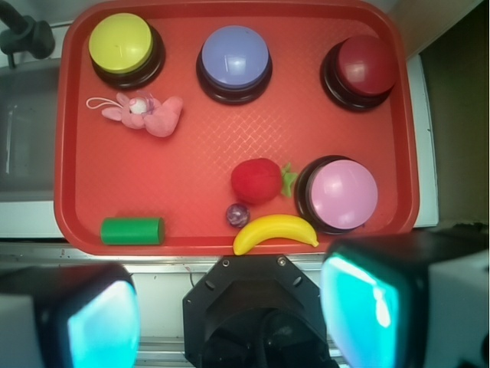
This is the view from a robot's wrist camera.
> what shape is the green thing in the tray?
it's a cylinder lying on its side.
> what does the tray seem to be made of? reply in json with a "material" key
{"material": "plastic"}
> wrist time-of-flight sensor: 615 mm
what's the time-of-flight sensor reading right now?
the time-of-flight sensor reads 615 mm.
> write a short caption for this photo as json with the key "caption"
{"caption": "a robot gripper over a red tray of round buttons and small toys"}
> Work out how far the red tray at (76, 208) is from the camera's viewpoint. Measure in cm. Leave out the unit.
28.0
